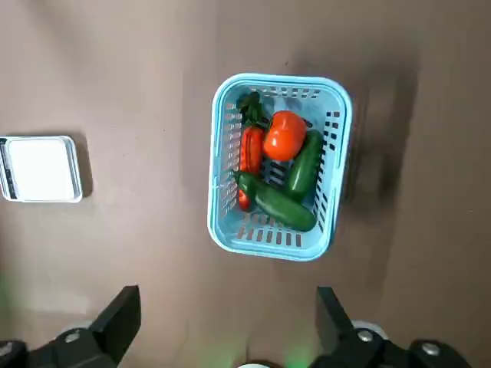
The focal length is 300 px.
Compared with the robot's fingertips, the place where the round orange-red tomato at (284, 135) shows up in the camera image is higher.
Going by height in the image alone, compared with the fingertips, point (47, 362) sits lower.
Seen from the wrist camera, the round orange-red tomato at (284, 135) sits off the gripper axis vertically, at 9.8 centimeters up.
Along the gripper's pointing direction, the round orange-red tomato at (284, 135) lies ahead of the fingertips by 35.8 centimeters.
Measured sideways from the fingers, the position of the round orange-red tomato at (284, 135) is 7.1 centimeters right.
